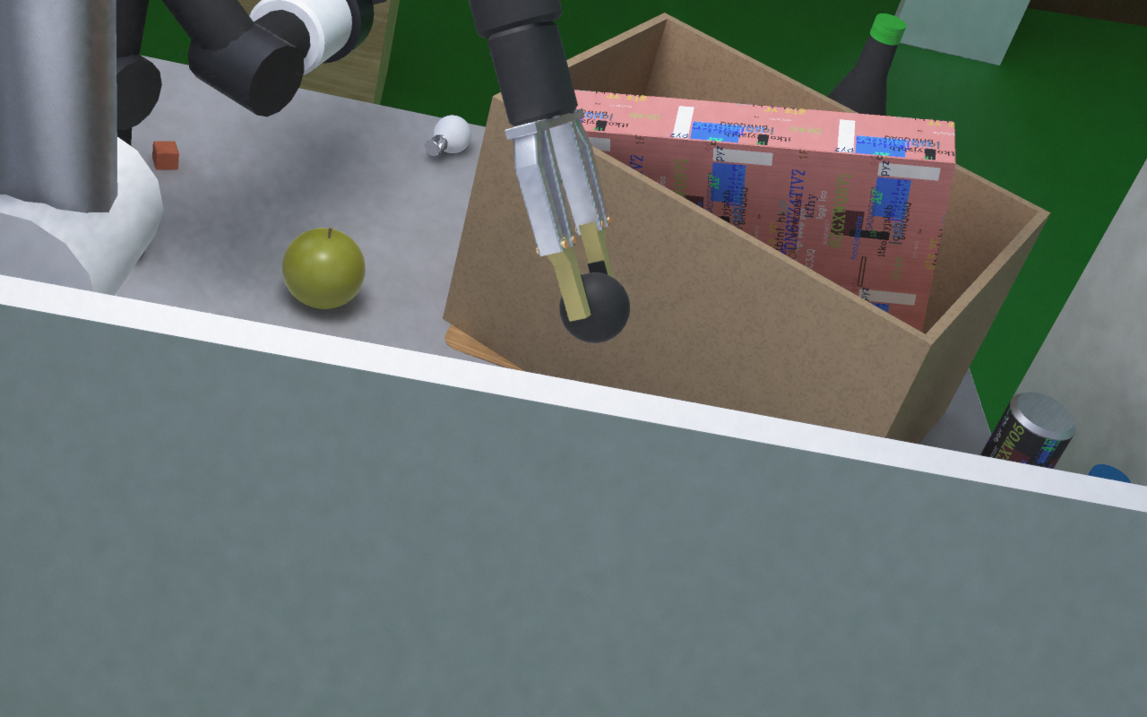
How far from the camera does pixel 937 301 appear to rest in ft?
4.10

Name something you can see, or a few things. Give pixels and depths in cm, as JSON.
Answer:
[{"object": "bulb", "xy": [449, 136], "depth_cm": 141.8}]

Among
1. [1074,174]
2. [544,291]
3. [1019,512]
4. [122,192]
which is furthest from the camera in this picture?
[1074,174]

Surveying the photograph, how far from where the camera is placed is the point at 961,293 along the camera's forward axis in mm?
1235

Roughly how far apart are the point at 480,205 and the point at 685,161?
176mm

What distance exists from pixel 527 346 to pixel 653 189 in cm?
20.4

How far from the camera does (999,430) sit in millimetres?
1117

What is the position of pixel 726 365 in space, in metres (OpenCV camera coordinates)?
(0.115, 0.005, 1.087)

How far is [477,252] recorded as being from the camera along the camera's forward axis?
1.18 m

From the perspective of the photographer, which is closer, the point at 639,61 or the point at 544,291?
the point at 544,291

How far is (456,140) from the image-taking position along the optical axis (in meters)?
1.42

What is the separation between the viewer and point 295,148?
1.39 metres

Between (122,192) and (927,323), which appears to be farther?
(927,323)

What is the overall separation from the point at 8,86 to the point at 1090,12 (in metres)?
3.93

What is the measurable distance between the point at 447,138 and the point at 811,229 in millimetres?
450

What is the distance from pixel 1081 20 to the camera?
163.40 inches

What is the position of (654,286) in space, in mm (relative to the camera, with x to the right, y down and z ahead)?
(61, -55, 1093)

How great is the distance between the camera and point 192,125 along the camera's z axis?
1376 millimetres
